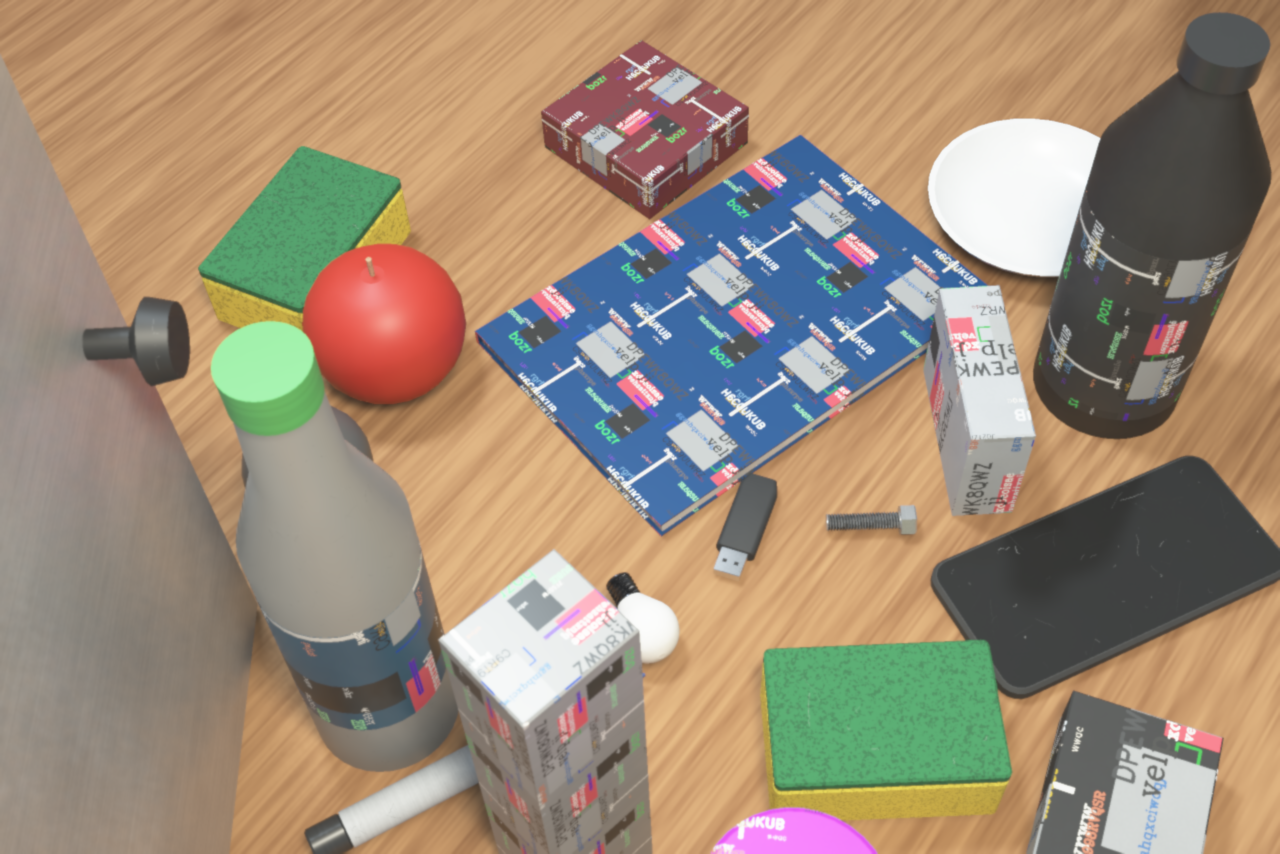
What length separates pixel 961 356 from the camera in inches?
26.15

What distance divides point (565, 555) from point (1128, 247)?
26.9 cm

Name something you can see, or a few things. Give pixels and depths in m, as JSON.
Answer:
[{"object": "book", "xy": [727, 329], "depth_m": 0.742}]

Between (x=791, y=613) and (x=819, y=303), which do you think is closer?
(x=791, y=613)

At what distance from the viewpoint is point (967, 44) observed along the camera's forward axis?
86.9 cm

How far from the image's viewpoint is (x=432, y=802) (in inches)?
23.92

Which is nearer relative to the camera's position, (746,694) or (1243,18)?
(1243,18)

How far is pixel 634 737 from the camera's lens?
0.51 meters

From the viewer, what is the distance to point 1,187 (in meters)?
0.42

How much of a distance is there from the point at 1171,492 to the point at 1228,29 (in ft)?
0.69

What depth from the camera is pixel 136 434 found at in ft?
1.70

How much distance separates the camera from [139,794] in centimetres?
50.2

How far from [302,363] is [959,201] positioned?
43.7 cm

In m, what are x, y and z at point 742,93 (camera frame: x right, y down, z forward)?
(0.056, -0.183, 0.851)

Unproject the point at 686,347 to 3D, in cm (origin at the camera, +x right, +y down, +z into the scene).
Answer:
(2.2, -3.8, 73.6)

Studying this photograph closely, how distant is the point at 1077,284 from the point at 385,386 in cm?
30.5

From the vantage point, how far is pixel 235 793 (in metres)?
0.62

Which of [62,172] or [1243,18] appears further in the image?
[62,172]
